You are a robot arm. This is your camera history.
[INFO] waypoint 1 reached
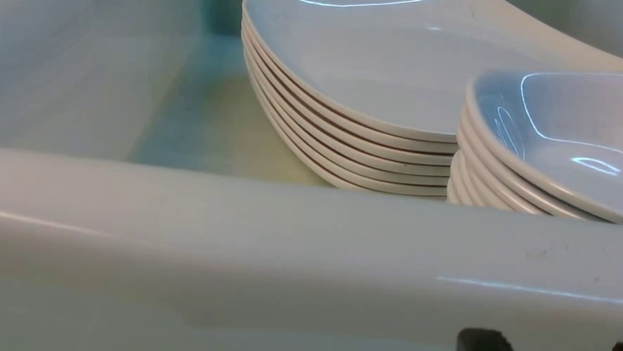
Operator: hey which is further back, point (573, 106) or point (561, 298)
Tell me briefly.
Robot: point (573, 106)
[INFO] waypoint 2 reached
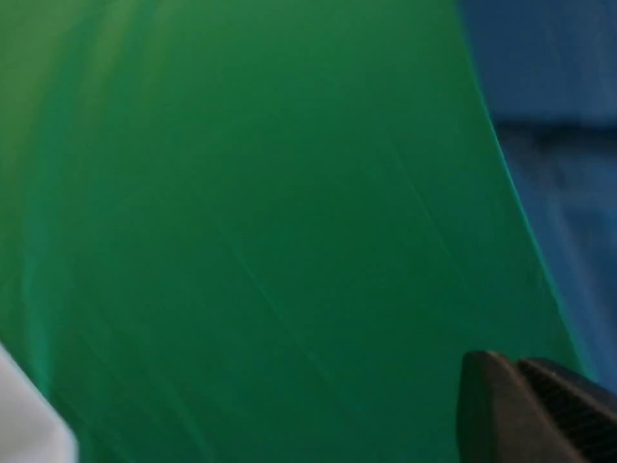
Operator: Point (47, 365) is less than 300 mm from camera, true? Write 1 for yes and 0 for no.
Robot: 0
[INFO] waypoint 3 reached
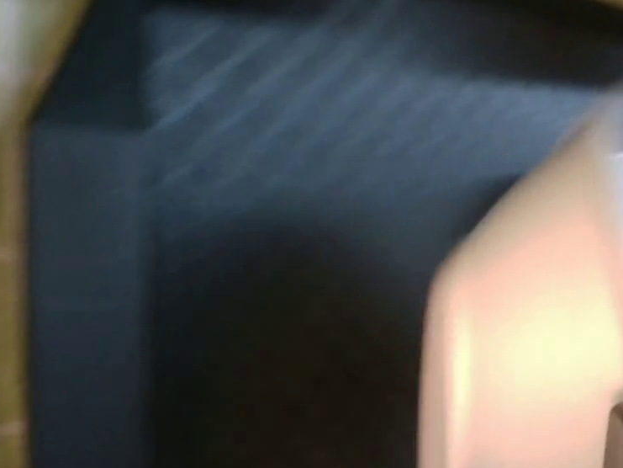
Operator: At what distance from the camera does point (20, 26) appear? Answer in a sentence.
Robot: It's 197 mm away.
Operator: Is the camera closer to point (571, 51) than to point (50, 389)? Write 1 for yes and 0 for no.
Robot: 0
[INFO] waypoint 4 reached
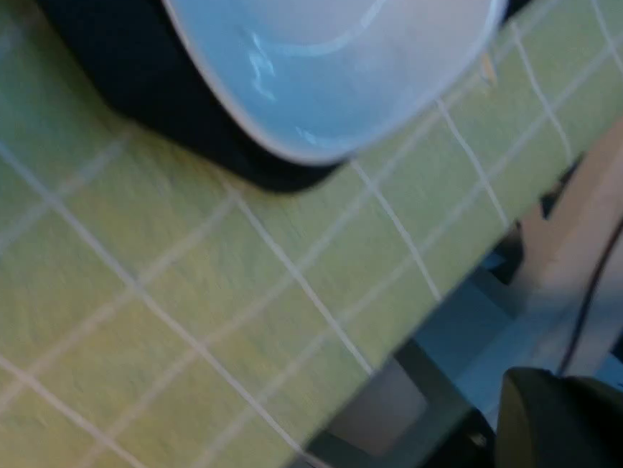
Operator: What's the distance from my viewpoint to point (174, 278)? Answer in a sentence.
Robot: The depth is 248 mm.
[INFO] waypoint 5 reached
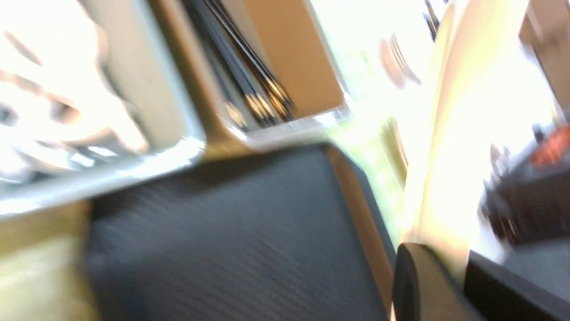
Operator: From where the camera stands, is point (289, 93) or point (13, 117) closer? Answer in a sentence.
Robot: It's point (13, 117).
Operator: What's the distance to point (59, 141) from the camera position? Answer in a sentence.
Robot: It's about 365 mm away.
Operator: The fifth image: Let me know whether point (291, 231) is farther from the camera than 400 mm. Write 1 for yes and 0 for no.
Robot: 1
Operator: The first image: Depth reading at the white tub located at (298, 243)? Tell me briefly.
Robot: 125 mm from the camera.
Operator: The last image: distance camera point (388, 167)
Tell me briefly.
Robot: Depth: 712 mm.
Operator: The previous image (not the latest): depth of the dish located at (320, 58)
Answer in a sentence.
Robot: I'd say 239 mm.
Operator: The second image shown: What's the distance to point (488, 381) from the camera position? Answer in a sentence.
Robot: Point (488, 381) sits about 101 mm away.
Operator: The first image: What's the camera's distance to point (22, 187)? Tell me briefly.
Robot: Roughly 132 mm.
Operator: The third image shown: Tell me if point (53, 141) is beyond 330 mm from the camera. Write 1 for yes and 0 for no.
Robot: 0
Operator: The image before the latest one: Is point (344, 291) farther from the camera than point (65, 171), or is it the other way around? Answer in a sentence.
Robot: It's point (344, 291).
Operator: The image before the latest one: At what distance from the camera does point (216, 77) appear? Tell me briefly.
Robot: Looks like 204 mm.
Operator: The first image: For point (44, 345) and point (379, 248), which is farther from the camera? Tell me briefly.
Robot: Point (44, 345), by depth.
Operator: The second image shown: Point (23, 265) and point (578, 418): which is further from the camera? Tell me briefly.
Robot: Farther: point (23, 265)
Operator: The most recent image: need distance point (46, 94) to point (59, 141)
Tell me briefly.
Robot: Approximately 44 mm.
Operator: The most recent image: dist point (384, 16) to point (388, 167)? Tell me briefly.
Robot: roughly 364 mm
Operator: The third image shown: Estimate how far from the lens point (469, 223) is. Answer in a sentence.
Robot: That's 278 mm.
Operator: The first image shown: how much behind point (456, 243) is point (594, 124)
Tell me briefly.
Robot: Roughly 161 mm farther from the camera.
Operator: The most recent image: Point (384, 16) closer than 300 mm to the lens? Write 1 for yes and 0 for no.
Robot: 0
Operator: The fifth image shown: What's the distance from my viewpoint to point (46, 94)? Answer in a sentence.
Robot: I'd estimate 360 mm.
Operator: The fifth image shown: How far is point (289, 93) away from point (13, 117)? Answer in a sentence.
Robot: It comes to 363 mm.
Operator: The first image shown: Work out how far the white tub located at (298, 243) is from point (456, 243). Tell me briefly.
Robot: Straight line: 32 mm.
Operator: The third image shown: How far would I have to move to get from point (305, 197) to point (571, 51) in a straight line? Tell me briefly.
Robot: 146 mm
